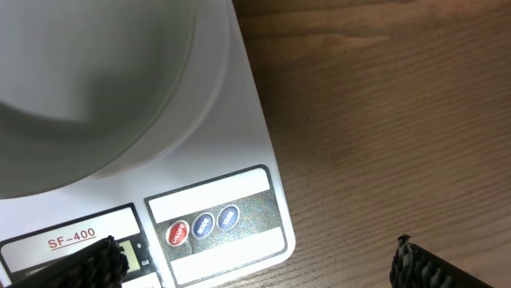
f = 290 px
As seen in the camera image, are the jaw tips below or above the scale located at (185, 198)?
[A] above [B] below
B
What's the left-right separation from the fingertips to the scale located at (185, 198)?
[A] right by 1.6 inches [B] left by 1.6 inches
B
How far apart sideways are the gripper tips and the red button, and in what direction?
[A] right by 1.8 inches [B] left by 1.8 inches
B
